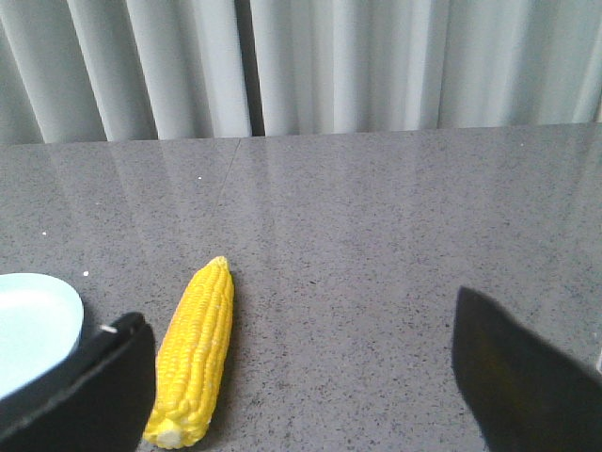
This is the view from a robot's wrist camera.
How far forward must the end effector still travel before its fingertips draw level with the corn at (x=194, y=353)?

16.5 centimetres

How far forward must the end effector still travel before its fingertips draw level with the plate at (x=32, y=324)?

25.2 centimetres

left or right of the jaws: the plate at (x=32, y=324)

left

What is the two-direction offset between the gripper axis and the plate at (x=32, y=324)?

23.8 centimetres to the left, 16.3 centimetres down

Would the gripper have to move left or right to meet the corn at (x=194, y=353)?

left

